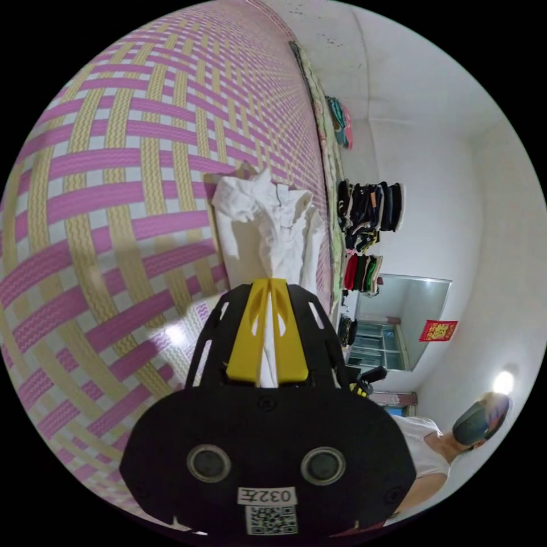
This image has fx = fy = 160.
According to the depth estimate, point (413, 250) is 150.1 centimetres from the camera.
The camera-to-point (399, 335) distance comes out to 349.0 centimetres.
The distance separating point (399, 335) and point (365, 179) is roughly 415.0 centimetres.
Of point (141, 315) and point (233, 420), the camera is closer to point (233, 420).
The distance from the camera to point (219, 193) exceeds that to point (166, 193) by 3.6 centimetres.
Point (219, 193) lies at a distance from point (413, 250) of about 224.1 centimetres.
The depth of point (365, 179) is 146.5 centimetres.
